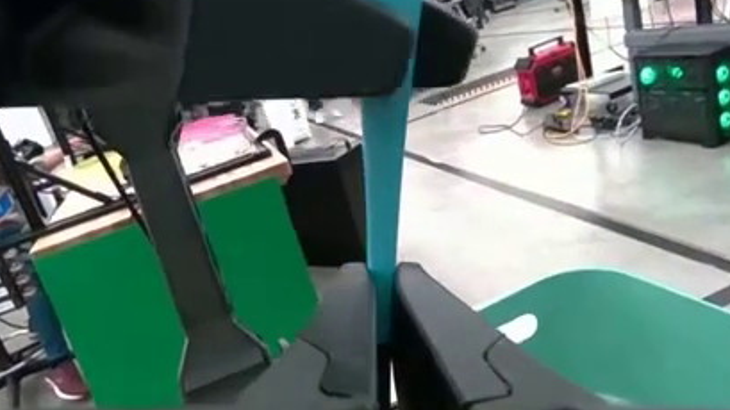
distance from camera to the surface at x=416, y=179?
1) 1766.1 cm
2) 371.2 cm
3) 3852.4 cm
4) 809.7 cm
2
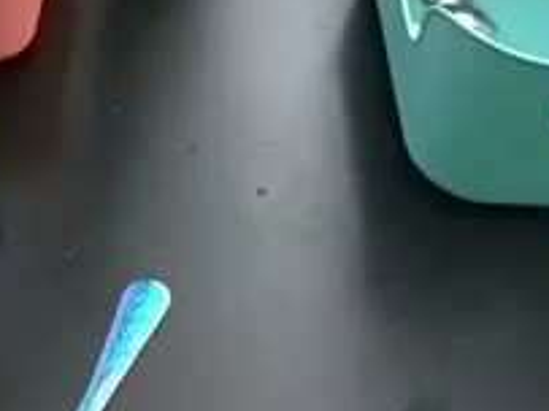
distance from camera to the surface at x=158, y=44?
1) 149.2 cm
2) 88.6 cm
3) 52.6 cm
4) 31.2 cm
3
